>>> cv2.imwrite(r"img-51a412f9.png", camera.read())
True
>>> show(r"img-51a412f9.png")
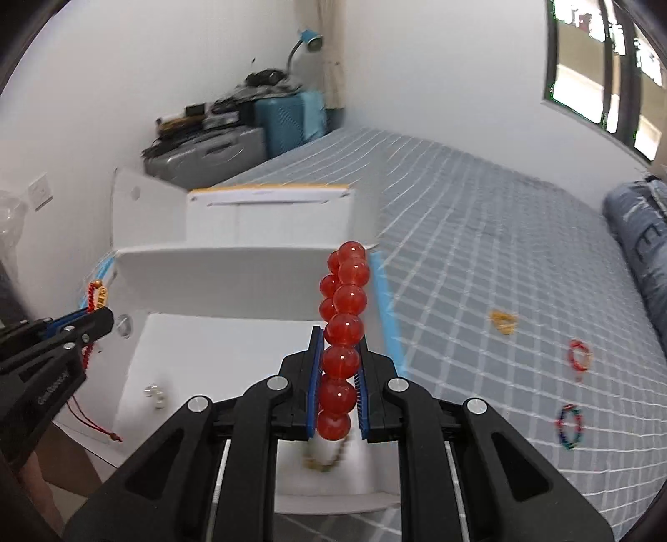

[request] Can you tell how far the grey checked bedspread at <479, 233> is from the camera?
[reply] 58.4 cm
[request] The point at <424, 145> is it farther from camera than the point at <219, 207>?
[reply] Yes
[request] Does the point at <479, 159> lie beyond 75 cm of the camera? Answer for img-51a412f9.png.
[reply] Yes
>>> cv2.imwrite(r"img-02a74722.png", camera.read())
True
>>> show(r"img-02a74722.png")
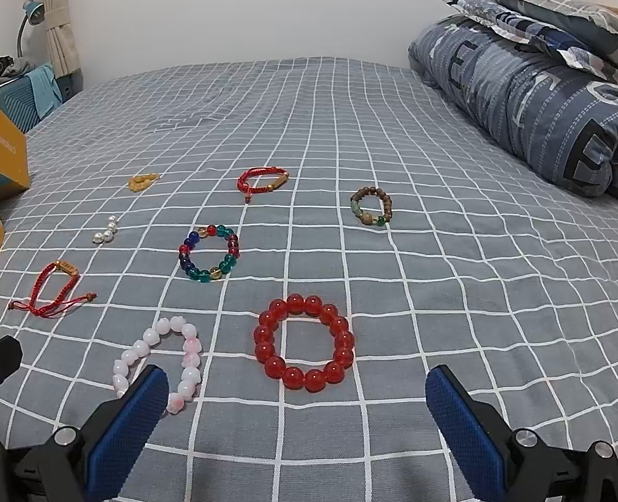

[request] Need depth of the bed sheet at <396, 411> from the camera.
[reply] 17.1 cm
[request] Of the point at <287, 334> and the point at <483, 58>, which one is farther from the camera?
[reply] The point at <483, 58>
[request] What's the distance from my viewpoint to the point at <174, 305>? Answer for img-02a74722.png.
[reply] 23.2 cm
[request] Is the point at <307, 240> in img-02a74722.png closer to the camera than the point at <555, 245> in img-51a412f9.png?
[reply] Yes
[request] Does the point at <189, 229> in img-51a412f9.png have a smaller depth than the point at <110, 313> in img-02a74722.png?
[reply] No
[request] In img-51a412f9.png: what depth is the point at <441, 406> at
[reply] 6.7 cm
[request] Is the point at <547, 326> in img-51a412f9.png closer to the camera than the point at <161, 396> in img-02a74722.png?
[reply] No
